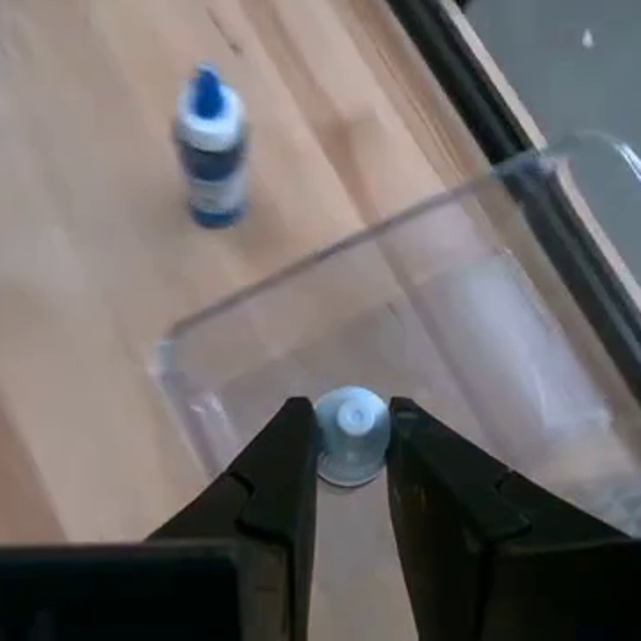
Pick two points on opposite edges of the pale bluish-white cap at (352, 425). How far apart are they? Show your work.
Actual size: about 1.9 cm
Edges: (352, 387), (352, 486)
Apparent size = 486 - 387 = 99 px
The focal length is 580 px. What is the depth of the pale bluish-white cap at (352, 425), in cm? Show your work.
Distance = focal length * actual size / apparent size = 580 * 1.9 / 99 = 11.1 cm
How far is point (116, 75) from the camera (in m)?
0.356
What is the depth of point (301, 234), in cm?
34.4
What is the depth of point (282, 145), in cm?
35.7
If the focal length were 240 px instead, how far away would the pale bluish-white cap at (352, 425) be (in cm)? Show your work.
Distance = focal length * actual size / apparent size = 240 * 1.9 / 99 = 4.6 cm
